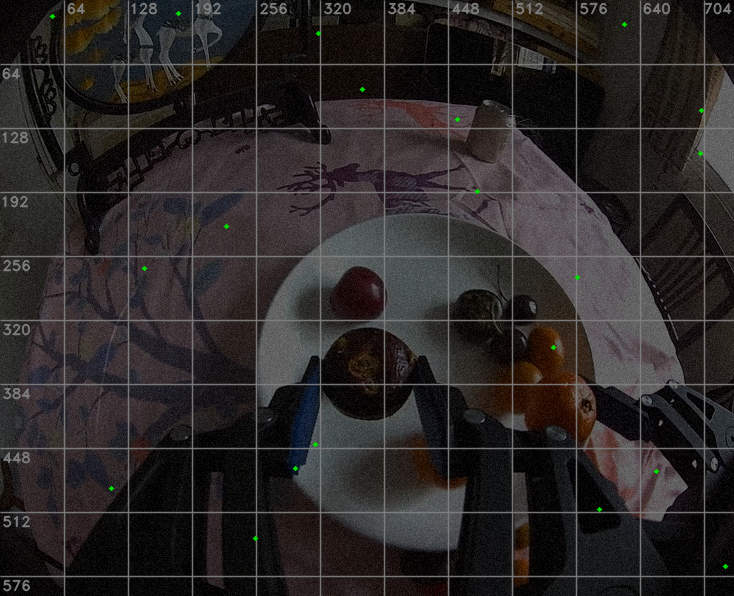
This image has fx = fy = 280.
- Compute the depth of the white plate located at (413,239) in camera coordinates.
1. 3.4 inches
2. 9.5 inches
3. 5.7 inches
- 2
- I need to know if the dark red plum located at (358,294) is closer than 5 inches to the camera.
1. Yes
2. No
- 2
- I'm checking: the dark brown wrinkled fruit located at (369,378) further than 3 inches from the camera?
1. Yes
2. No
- 1
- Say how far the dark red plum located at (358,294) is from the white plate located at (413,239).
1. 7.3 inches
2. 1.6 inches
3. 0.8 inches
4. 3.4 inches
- 4
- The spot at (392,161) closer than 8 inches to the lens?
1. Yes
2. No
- 2
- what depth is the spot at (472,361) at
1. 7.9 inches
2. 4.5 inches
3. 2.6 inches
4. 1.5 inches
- 1
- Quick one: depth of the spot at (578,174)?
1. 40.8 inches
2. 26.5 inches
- 1
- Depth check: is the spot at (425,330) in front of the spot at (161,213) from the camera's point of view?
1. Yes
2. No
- 1
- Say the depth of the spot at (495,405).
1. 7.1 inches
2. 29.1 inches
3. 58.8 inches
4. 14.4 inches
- 1
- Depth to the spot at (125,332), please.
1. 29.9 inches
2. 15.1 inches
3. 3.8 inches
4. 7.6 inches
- 4
